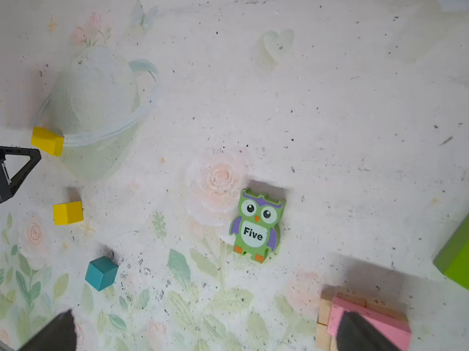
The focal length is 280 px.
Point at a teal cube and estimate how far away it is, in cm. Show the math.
Pixel: (100, 275)
Edges: (89, 263), (113, 282)
Size in the image = √((113 − 89)² + (282 − 263)²) = 31 px
Physical size ≈ 4.4 cm
Depth = focal length × physical size / size in the image = 280 × 4.4 / 31 = 39.7 cm
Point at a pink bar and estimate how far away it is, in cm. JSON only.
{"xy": [393, 327], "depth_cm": 23.1}
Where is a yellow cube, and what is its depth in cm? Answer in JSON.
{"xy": [47, 141], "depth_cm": 45.8}
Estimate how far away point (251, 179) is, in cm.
32.6
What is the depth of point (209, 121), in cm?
34.7
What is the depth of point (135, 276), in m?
0.408
